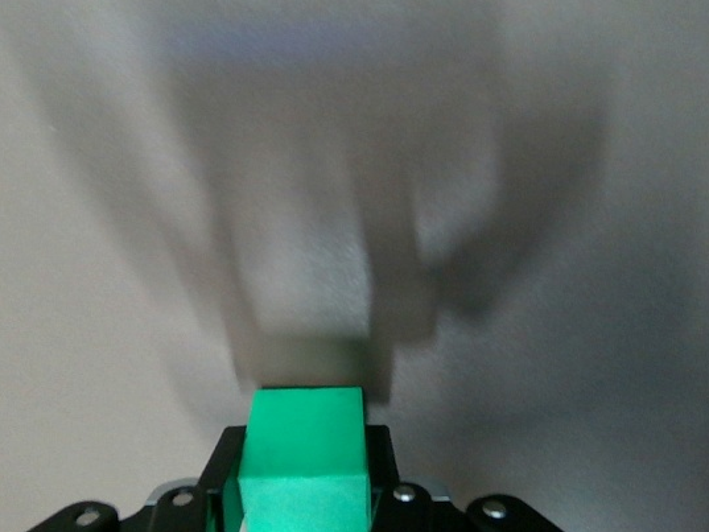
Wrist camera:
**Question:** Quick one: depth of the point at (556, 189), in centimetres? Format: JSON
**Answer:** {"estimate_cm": 13.6}

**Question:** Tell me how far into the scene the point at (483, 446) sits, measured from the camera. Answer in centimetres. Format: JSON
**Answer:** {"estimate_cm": 18.0}

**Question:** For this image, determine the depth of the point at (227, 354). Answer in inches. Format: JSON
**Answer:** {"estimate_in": 6.6}

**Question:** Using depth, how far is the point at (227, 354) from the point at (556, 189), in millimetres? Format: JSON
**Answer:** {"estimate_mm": 111}

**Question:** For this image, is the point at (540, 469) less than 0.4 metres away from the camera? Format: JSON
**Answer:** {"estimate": true}

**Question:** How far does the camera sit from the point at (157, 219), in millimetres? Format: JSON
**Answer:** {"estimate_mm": 145}

